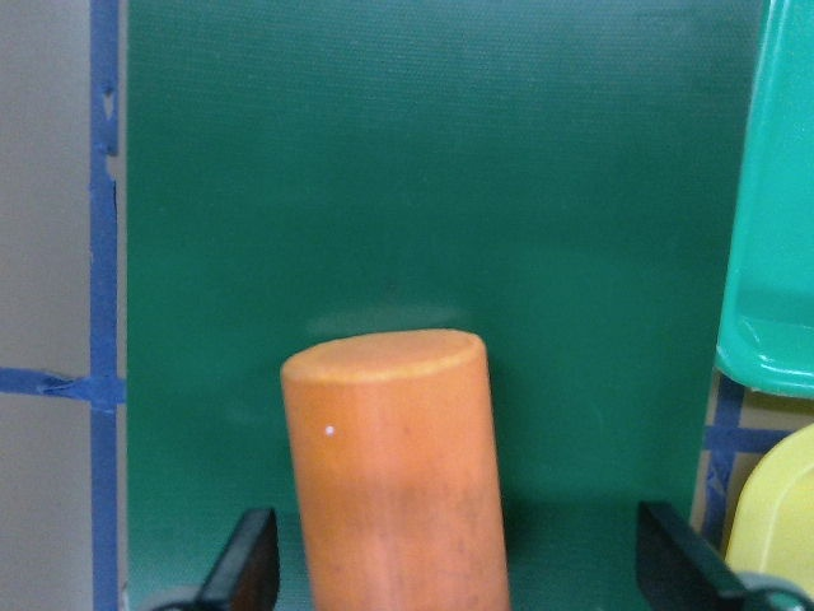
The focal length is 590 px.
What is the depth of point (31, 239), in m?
0.216
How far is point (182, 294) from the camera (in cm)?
14.7
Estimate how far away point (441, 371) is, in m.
0.119
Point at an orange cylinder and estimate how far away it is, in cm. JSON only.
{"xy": [388, 410], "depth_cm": 11.6}
